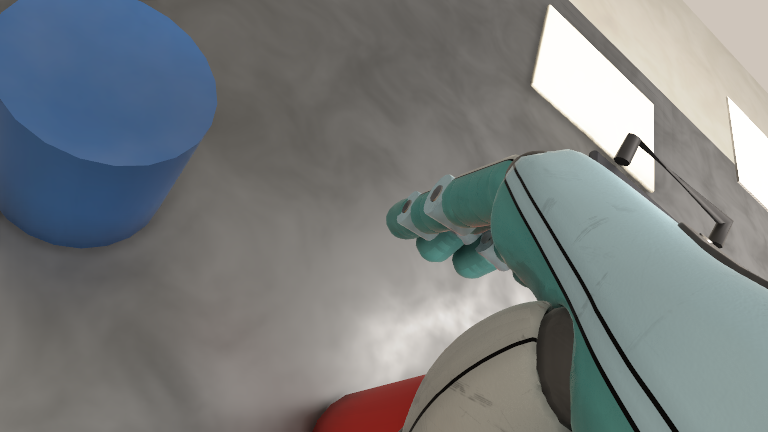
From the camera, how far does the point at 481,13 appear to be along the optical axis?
0.560m

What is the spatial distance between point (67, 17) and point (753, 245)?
81.9 centimetres

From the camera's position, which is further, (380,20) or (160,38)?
(380,20)

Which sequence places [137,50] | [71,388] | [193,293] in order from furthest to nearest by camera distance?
[193,293], [71,388], [137,50]

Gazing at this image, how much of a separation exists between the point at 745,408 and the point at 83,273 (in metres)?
0.269

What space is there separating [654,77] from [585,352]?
3109 mm

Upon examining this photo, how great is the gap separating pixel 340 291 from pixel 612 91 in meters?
0.479

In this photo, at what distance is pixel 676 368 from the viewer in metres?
0.072

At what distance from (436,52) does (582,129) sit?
195 mm

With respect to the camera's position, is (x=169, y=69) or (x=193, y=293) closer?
(x=169, y=69)

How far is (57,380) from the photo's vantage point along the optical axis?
0.236m

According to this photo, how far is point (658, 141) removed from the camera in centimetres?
68.5

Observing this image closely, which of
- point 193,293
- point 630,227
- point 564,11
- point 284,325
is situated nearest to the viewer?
point 630,227

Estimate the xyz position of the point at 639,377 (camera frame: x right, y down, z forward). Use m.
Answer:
(0.036, 0.022, 0.075)

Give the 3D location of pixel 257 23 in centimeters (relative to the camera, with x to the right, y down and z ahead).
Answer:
(-8.9, -13.6, 38.1)

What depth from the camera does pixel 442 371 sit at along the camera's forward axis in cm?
10.6

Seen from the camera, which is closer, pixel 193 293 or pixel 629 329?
pixel 629 329

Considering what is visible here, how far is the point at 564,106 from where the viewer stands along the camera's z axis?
57.1 centimetres

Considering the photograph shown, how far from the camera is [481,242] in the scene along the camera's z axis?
22.1cm

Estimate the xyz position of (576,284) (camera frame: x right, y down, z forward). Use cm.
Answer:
(3.4, 1.2, 9.5)

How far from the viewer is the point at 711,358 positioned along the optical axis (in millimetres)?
70

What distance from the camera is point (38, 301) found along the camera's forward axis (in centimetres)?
24.4

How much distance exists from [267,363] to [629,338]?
9.54 inches
